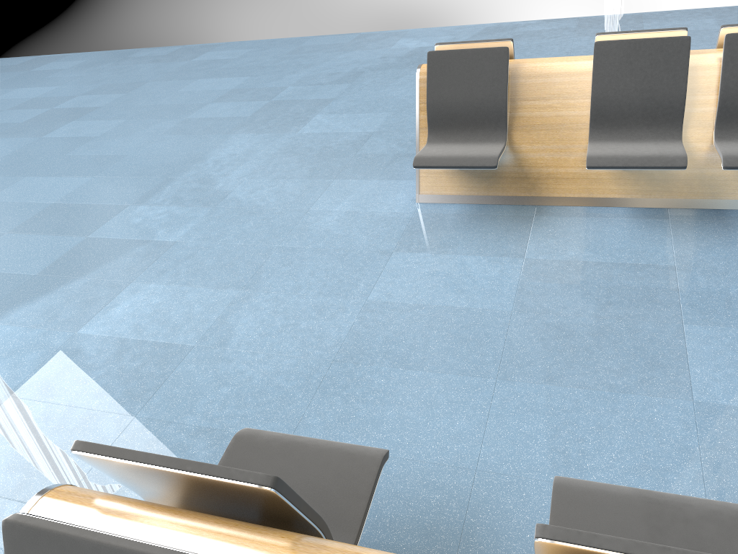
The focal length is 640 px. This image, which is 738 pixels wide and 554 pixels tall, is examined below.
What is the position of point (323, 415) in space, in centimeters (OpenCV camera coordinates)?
(-18, 57, 262)

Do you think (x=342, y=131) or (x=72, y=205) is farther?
(x=342, y=131)

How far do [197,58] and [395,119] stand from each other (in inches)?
183

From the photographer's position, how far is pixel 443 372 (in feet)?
9.00

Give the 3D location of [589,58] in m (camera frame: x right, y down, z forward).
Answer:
(1.27, -1.26, 3.70)

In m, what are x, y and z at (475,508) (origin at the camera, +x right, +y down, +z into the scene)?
(0.36, 0.78, 2.14)

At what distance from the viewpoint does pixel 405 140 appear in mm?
5198

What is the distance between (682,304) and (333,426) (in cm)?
168

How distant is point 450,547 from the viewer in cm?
204

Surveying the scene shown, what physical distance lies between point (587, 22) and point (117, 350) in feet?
23.1

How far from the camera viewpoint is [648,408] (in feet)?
7.94

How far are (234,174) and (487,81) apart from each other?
2192mm

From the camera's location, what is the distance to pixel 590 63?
368 cm

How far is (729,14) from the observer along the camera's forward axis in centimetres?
725

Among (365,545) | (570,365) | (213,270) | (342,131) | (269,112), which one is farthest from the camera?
(269,112)

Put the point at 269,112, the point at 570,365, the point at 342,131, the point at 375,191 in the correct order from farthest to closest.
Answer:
the point at 269,112 > the point at 342,131 > the point at 375,191 > the point at 570,365

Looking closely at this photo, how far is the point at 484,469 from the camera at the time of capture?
7.46 feet

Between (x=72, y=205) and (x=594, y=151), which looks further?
(x=72, y=205)

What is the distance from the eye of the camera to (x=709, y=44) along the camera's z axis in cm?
637

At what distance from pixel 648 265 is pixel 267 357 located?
6.40 ft

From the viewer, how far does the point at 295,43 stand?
9.07 m

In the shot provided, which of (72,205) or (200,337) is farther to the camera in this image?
(72,205)

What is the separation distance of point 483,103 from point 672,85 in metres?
1.03
